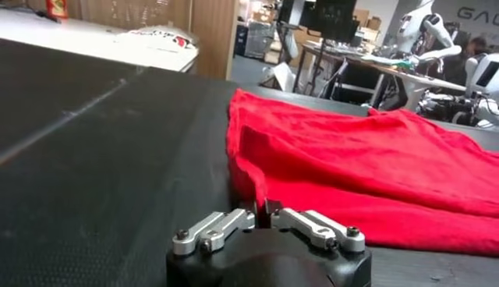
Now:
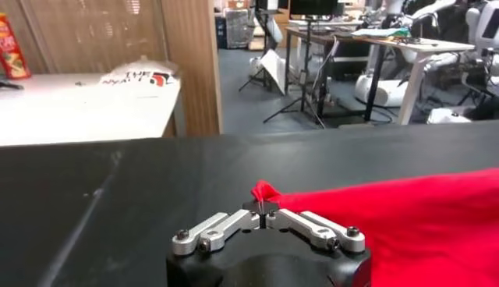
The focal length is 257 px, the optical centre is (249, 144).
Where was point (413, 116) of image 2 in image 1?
hidden
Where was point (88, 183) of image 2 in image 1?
[114, 77]
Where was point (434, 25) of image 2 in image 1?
[440, 71]
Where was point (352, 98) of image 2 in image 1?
hidden
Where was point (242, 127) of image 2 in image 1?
hidden
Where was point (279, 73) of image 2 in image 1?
[287, 87]
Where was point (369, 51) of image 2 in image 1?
[376, 84]
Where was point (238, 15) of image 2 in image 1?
[260, 27]
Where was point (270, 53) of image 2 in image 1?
[283, 65]
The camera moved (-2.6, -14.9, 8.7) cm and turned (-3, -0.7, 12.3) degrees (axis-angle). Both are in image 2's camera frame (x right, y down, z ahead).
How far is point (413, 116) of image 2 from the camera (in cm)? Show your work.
Same point in image 1: hidden, so can't triangulate
Estimated depth ≈ 253.6 cm
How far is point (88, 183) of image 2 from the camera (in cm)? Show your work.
Same point in image 1: (114, 77)
Lens distortion: small
Corrected for the turn = (114, 77) rotated by (3, 0.7, -12.3) degrees = (104, 93)
Disparity in y = 93 − 183 = -90 px
Pixels from centre = 93 − 144 = -51 px
Depth = (focal length × move down − pixels from centre × move ahead) / disparity = (257 × (-14.9) − (-51) × 8.7) / (-90) = (-3829.3 − (-443.7)) / (-90) = -3385.6 / (-90) = 37.6 cm
